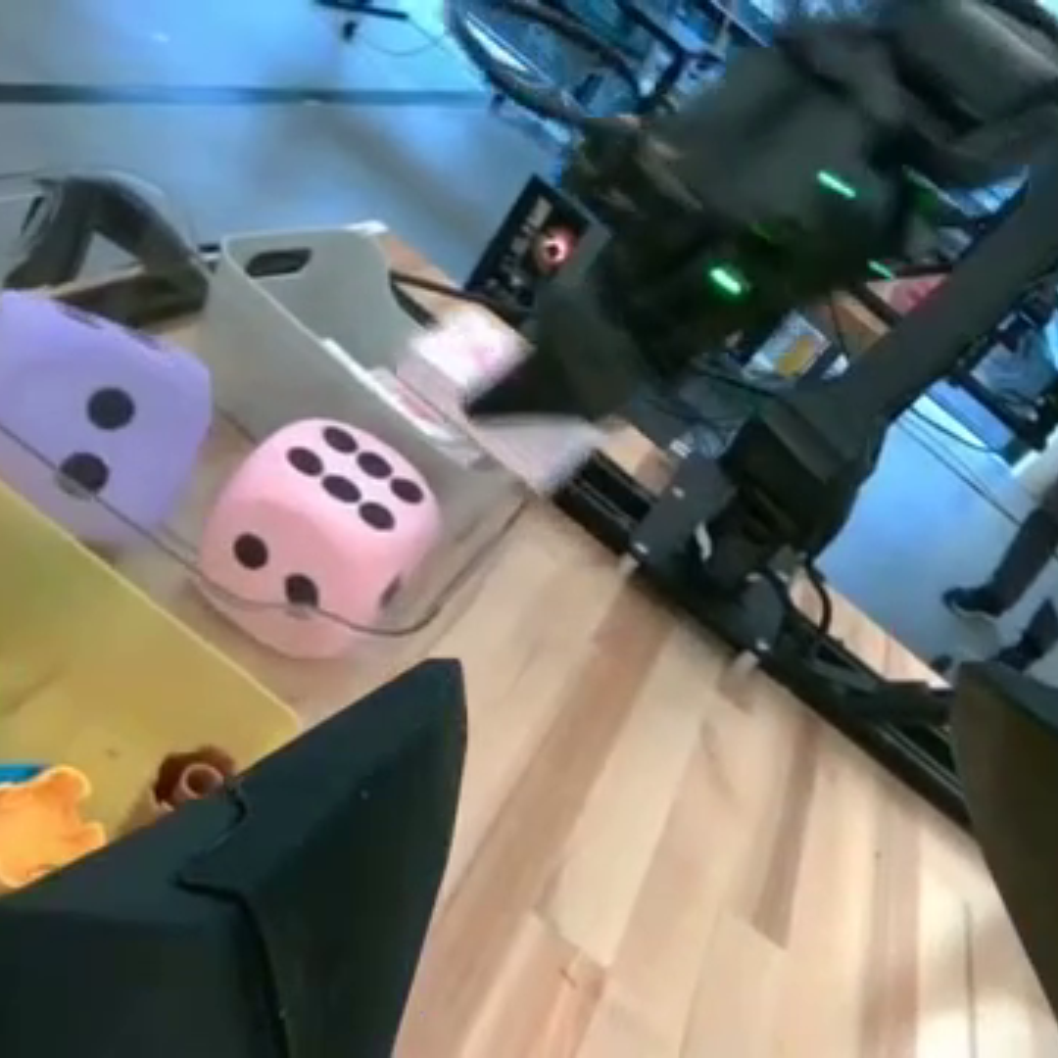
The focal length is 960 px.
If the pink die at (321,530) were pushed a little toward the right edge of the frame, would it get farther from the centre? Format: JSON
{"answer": "no"}

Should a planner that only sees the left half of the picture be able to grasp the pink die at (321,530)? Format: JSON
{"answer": "yes"}

